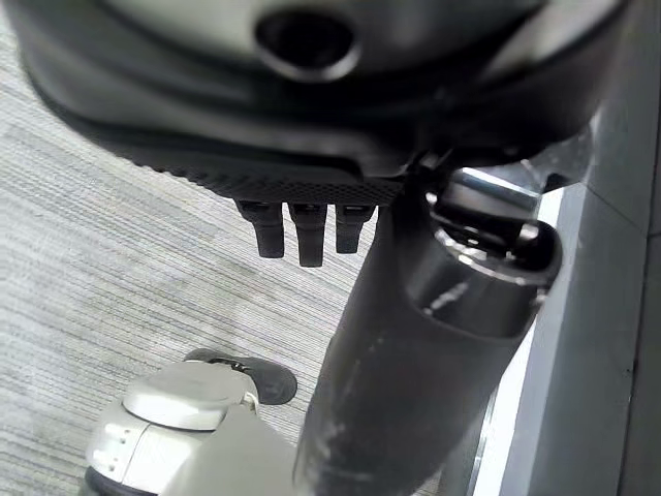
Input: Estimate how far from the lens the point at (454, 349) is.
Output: 0.064 meters.
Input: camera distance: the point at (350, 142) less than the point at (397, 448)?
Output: Yes.
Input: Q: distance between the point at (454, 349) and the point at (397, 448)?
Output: 0.032 meters.
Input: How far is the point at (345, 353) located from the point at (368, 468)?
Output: 0.032 meters.
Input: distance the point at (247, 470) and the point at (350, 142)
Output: 0.212 meters.
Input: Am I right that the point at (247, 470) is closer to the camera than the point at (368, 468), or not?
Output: No.
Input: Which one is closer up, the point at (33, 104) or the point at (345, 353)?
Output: The point at (345, 353).
